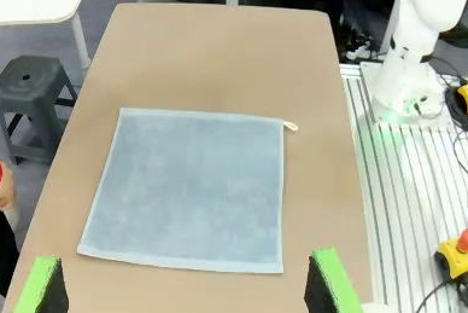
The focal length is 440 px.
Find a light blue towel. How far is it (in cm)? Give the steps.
Location: (193, 191)
Edge pixels: (100, 186), (283, 196)
Span in pixels = √((283 − 100)² + (196 − 186)²) = 183 px
Real span ≈ 33.5 cm
Depth = focal length × real span ÷ span in pixels = 440 × 33.5 ÷ 183 = 80.5 cm
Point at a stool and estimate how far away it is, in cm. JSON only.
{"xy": [36, 82], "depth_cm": 166.9}
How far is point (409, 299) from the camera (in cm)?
76.5
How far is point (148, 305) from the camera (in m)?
0.65
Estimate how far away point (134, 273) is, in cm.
68.4
